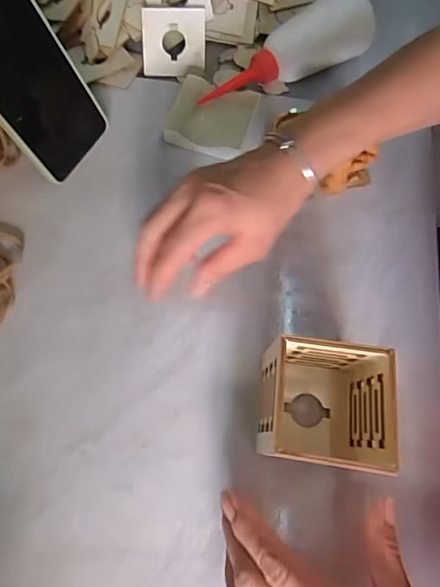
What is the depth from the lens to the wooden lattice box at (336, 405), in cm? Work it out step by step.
Edge pixels: (258, 405), (397, 405)
Physical size parallel to the image plane ≈ 9.1 cm
Size in pixels = 397 - 258 = 139 px
Focal length ≈ 450 px
Depth = focal length × physical size / size in pixels = 450 × 9.1 / 139 = 29.5 cm
